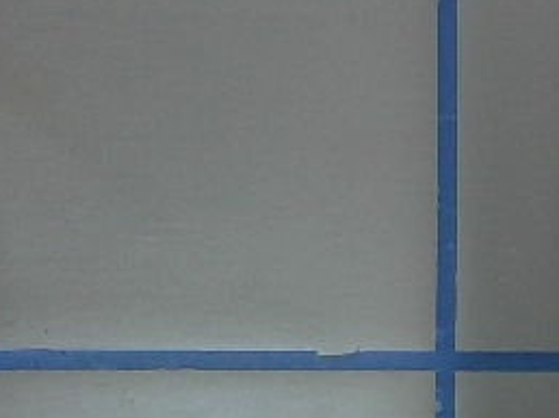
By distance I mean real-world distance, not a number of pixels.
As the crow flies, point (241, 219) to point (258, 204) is 12 mm.
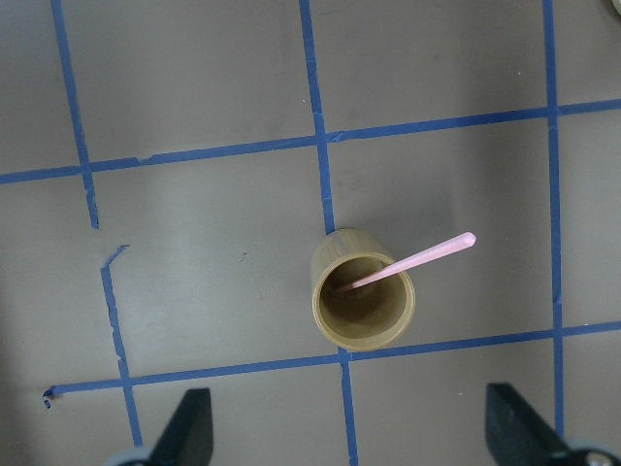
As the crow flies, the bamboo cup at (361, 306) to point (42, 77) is 394 mm.
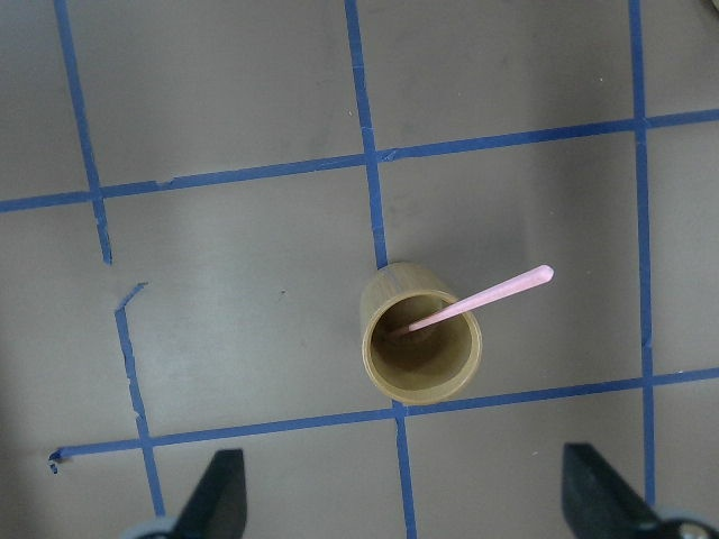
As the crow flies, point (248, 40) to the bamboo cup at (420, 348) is 302 mm.
